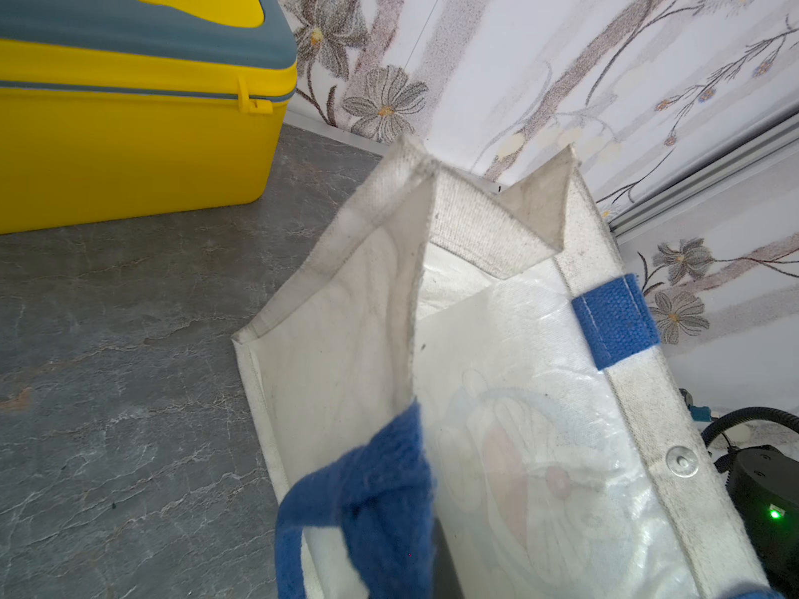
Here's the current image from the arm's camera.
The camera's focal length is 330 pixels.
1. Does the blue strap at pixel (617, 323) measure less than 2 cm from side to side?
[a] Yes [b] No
b
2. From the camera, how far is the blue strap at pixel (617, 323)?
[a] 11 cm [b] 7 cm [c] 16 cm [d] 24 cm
c
